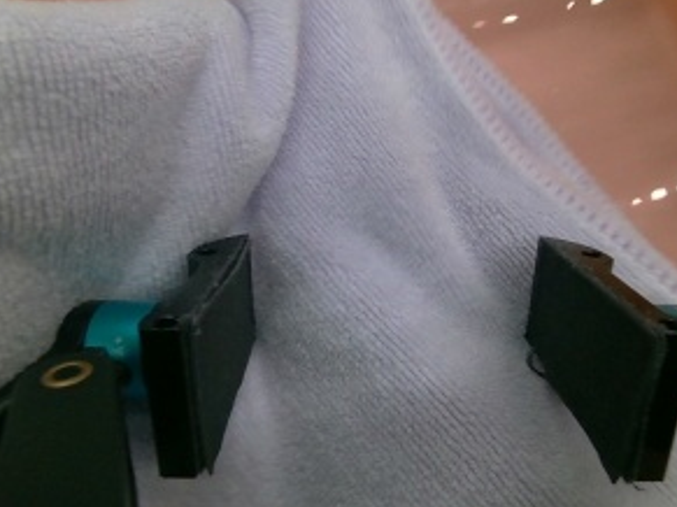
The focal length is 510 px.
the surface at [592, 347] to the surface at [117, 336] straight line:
7.7 centimeters
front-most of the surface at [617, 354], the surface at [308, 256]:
The surface at [617, 354]
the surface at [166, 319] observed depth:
7.3 centimeters
